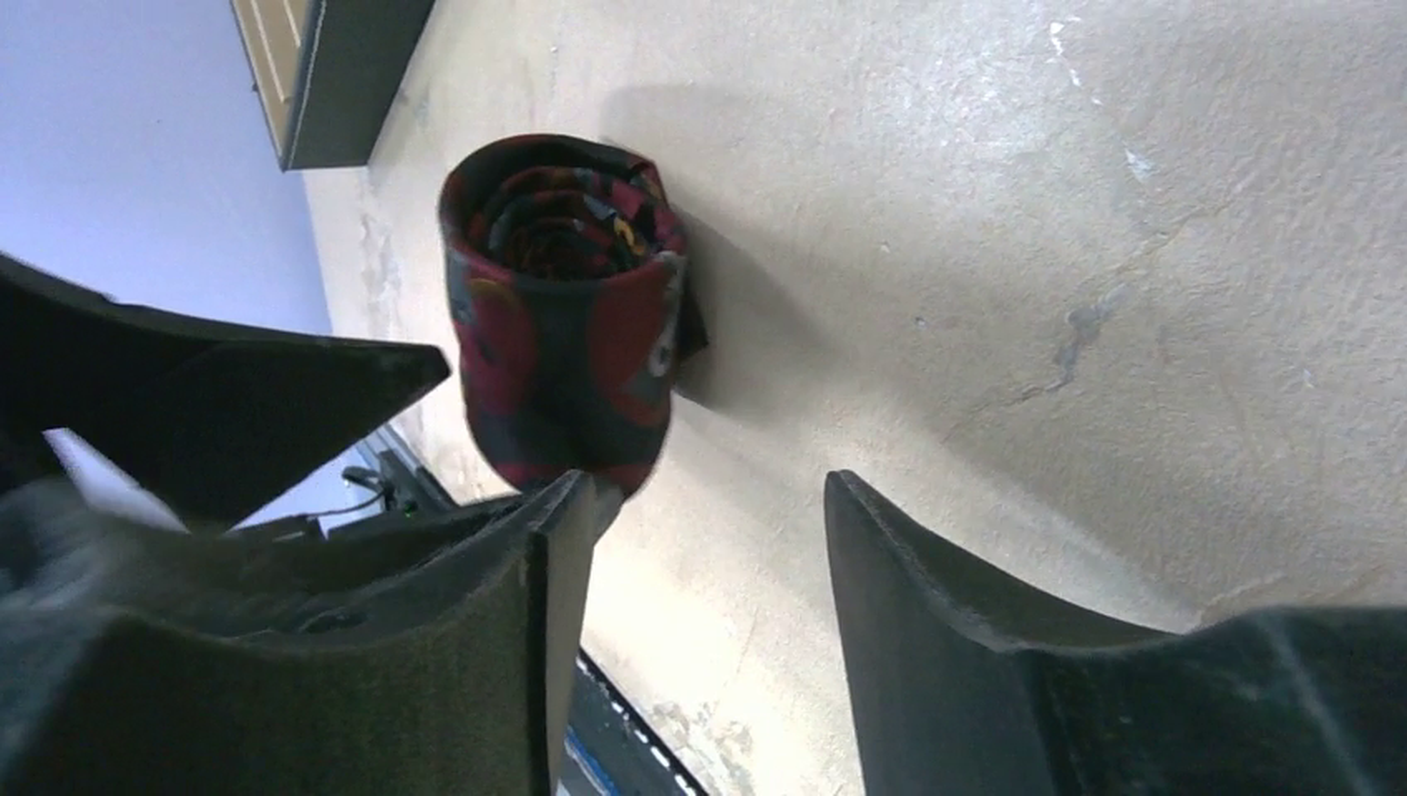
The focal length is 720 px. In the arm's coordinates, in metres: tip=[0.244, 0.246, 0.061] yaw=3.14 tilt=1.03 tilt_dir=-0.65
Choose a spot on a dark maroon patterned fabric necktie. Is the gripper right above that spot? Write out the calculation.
Dark maroon patterned fabric necktie: pixel (573, 310)
Where the gripper would land: (872, 428)
Gap right in the picture ≈ -0.044 m
Gap up in the picture ≈ 0.030 m
Picture right, in the arm's axes = (cos(yaw), sin(yaw)) = (cos(3.14), sin(3.14)) = (-1.000, 0.002)
Picture up, in the arm's axes = (-sin(yaw), cos(yaw)) = (-0.002, -1.000)
Move = gap right * picture right + gap up * picture up = -0.044 * (-1.000, 0.002) + 0.030 * (-0.002, -1.000) = (0.044, -0.030) m
New position = tip + move = (0.244, 0.246) + (0.044, -0.030) = (0.288, 0.216) m
Distance to move = sqrt(0.044^2 + (-0.030)^2) = 0.053 m
Lined up (within 0.02 m)? 0.053 >= 0.02, so no
